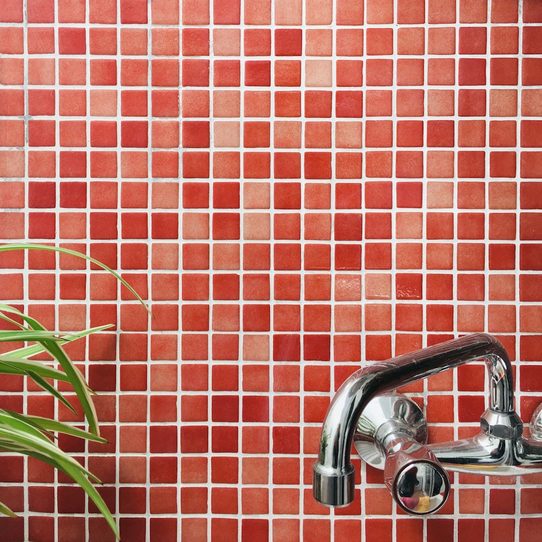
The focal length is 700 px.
[INFO] pixel 25,187 range from camera: 0.607 m
[INFO] the faucet handle at pixel 402,453 to pixel 323,29 dist: 0.358 m
[INFO] far object the metal pipe vs pixel 323,29: Pixel 323,29
[INFO] range to the faucet handle at pixel 402,453: 0.511 m
[INFO] pixel 391,367 z distance from camera: 0.495 m
[INFO] depth reading for pixel 329,218: 0.607 m
[INFO] line length pixel 329,218 to the metal pipe at pixel 392,379: 0.171 m
